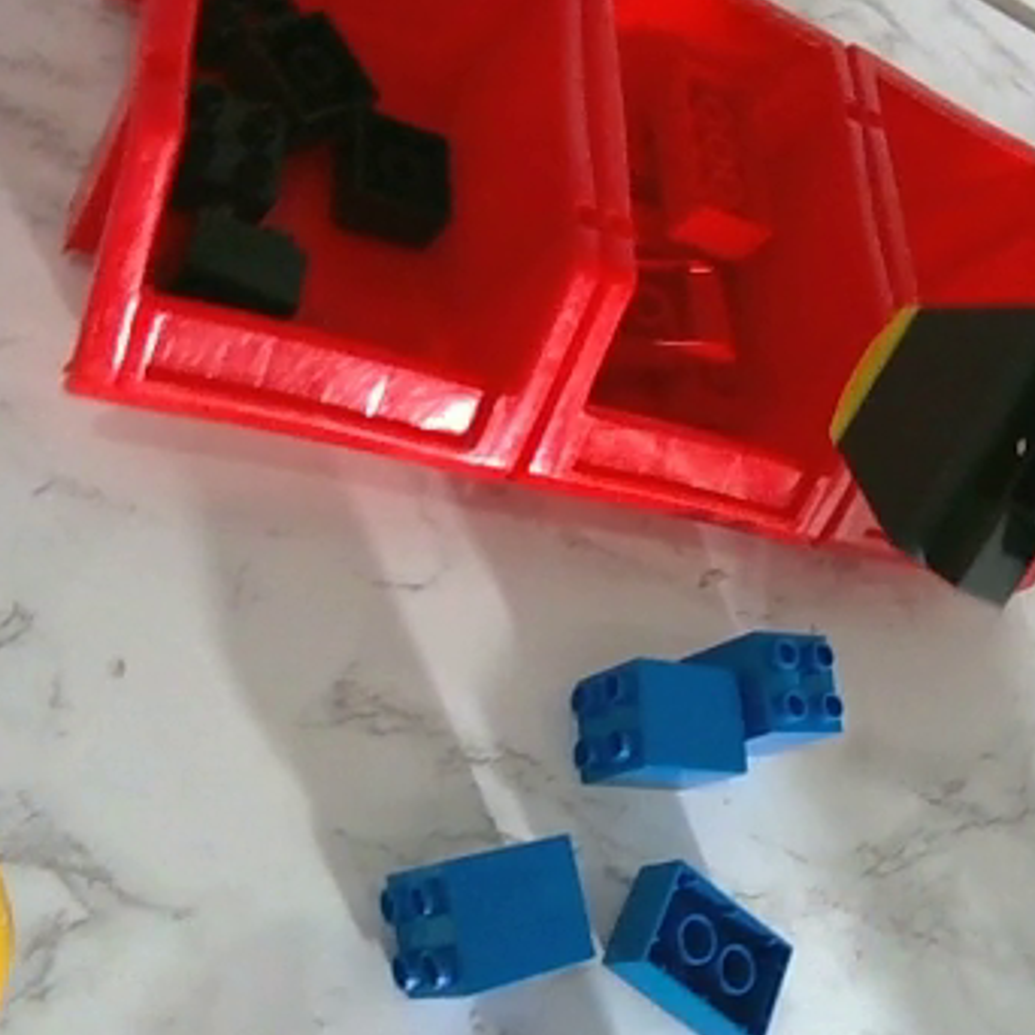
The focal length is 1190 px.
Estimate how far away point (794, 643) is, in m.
0.37
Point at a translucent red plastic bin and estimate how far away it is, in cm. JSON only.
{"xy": [706, 192], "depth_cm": 39.0}
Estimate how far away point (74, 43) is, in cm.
33.5
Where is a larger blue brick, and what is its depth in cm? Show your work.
Position in the image: (500, 918)
Opposite edges: (398, 942), (581, 898)
Apparent size = √((581 - 398)² + (942 - 898)²) = 188 px
Real size ≈ 4.7 cm
Distance = focal length · real size / apparent size = 1190 · 4.7 / 188 = 29.8 cm
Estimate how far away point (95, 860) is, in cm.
26.8
